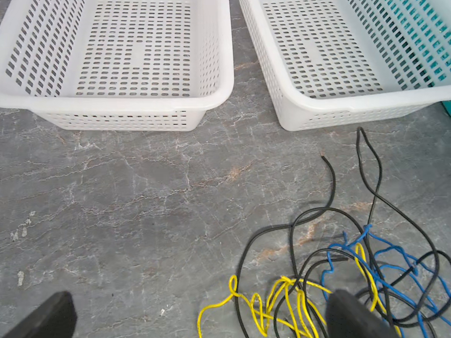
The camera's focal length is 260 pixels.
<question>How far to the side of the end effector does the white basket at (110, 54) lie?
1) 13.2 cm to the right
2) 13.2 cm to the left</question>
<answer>2) 13.2 cm to the left</answer>
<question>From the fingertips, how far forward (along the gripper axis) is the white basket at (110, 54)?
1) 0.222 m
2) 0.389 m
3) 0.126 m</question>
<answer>2) 0.389 m</answer>
